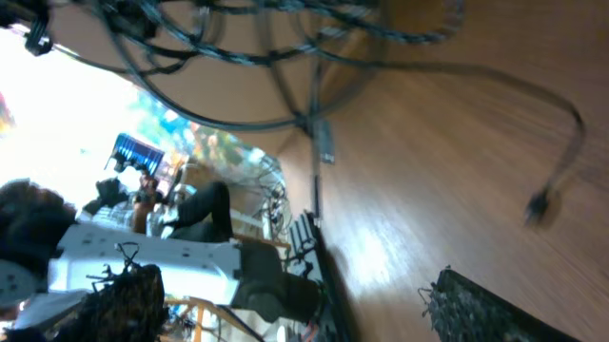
Depth comparison of point 70,241 and point 166,136: the farther is point 166,136.
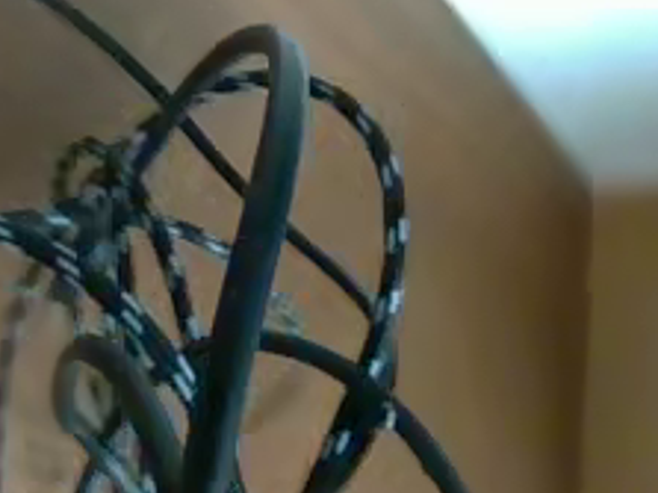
Depth comparison of point 104,110 and point 311,154: the farther is point 311,154.
